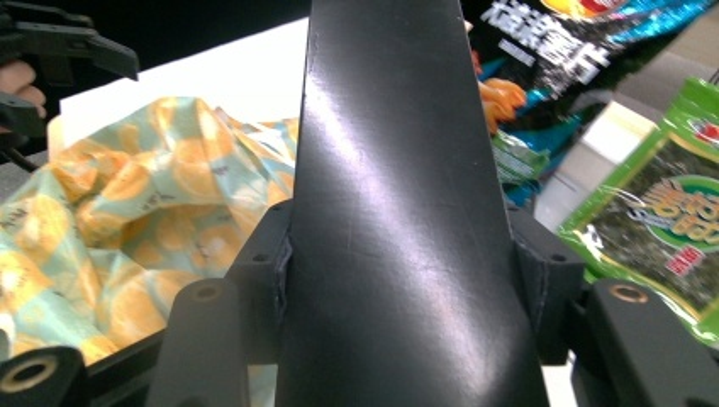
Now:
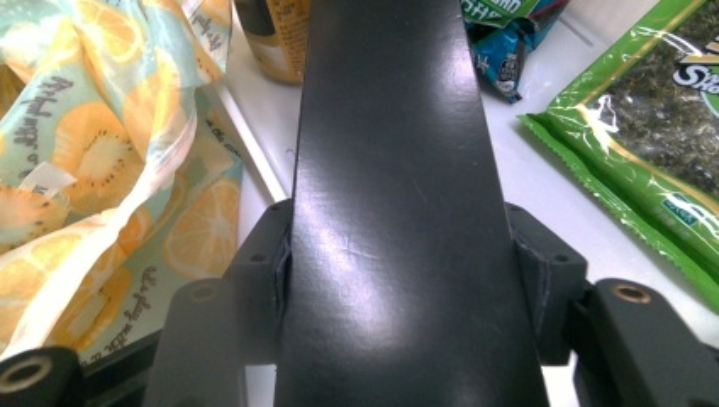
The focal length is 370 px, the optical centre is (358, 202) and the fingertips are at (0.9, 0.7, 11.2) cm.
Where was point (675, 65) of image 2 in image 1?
[628, 208]
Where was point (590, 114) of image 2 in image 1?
[583, 236]
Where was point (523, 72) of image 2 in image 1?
[536, 209]
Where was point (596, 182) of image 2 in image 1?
[595, 279]
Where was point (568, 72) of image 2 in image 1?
[564, 208]
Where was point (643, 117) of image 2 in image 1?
[615, 238]
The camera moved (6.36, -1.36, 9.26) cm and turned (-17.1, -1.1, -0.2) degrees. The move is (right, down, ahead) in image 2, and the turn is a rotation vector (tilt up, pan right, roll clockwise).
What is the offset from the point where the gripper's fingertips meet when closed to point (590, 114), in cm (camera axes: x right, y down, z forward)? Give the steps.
Same point in image 1: (583, 236)
Lens distortion: small, but the parallax is too slight for a reliable depth
Depth by eye ≈ 16.5 cm
Right of the camera ≈ 10.5 cm
Down from the camera ≈ -4.0 cm
From the fingertips = (right, down, depth) - fingertips = (10.5, -4.0, 16.5) - (0.9, 0.7, 11.2) = (9.6, -4.7, 5.3) cm
If I closed now, would that point be between the fingertips? no
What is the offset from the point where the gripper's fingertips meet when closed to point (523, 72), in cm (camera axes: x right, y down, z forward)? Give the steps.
Same point in image 1: (536, 209)
Lens distortion: small
With the camera's turn undone = (536, 209) rotated by (17.1, 1.1, 0.2) degrees = (552, 96)
Parallax in x = 552 - 523 = 29 px
Pixels from centre = 552 - 358 = 194 px
Depth = (focal length * move right - pixels from centre * move ahead) / parallax = (370 * 6.36 - 194 * 9.26) / 29 = (2353.2 - 1796.44) / 29 = 556.76 / 29 = 19.2 cm
Right of the camera = (x - centre x) * depth / focal length = (523 - 358) * 19.2 / 370 = 8.6 cm
Down from the camera = (y - centre y) * depth / focal length = (72 - 202) * 19.2 / 370 = -6.7 cm
From the fingertips = (right, down, depth) - fingertips = (8.6, -6.7, 19.2) - (0.9, 0.7, 11.2) = (7.7, -7.4, 8.0) cm
If I closed now, would that point be between the fingertips? no
